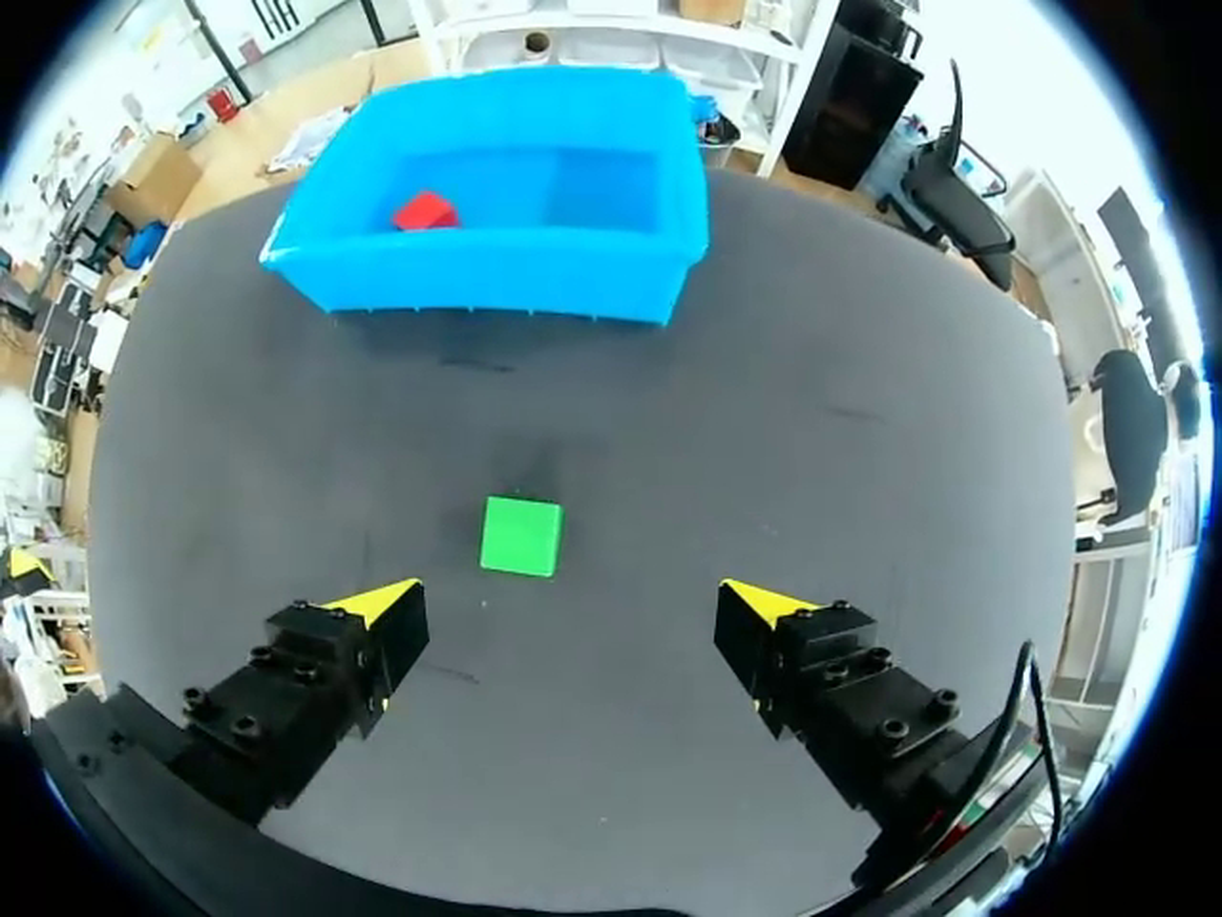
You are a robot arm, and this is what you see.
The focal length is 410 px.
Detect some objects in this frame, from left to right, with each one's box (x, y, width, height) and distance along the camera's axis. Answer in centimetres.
blue plastic bin: [260, 67, 448, 258]; 22.5 cm
red cube: [393, 191, 67, 40]; 18.9 cm
green cube: [479, 497, 84, 80]; 15.6 cm

